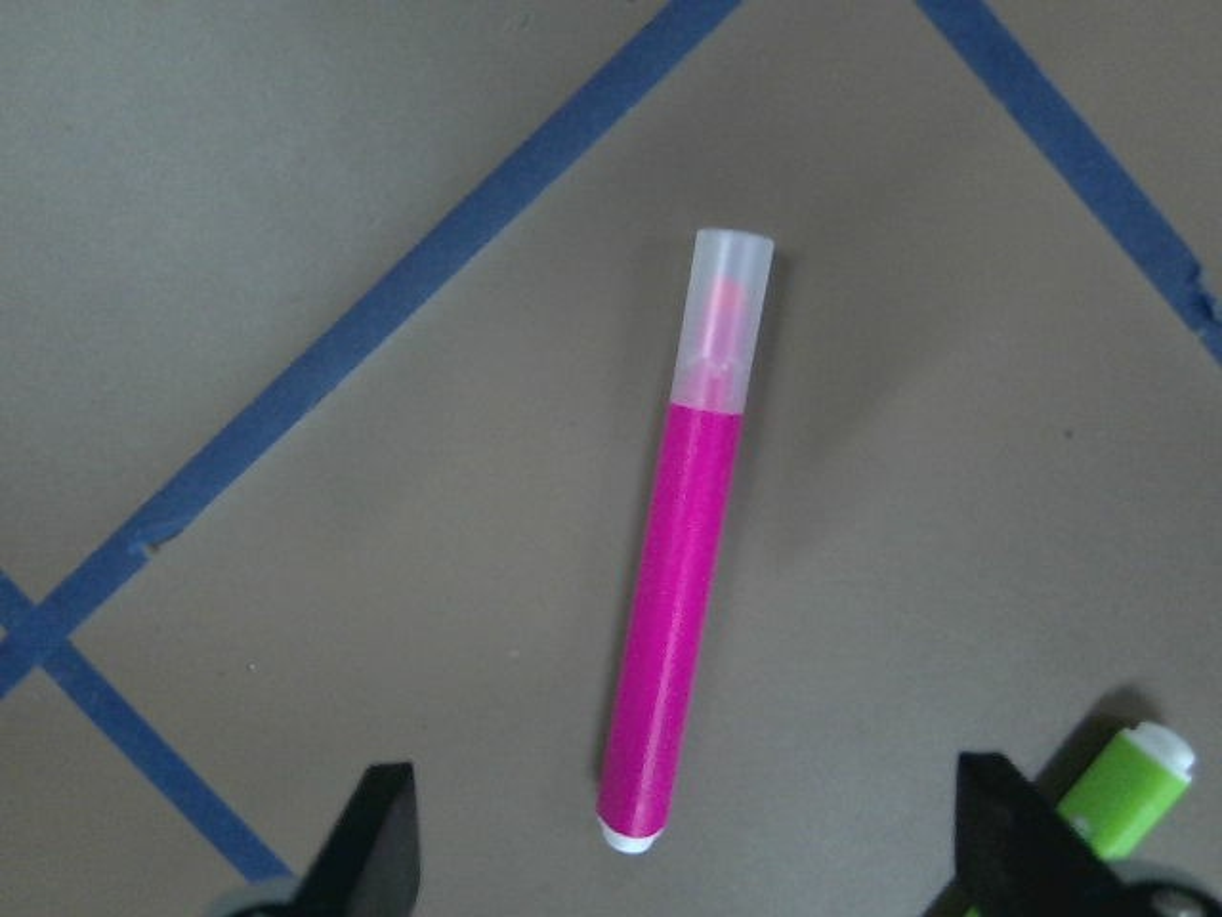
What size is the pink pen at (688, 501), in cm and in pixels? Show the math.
Real span: about 13.2 cm
Edges: (626, 852), (736, 232)
Span in pixels = sqrt((736 - 626)^2 + (852 - 232)^2) = 630 px
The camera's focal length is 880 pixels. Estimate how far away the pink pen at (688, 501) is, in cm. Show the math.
Distance from the camera = focal length * real span / span in pixels = 880 * 13.2 / 630 = 18.4 cm
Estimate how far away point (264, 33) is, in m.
0.183
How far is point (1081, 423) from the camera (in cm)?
18.1
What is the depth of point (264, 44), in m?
0.183
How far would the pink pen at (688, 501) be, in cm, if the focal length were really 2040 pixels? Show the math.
Distance from the camera = focal length * real span / span in pixels = 2040 * 13.2 / 630 = 42.7 cm
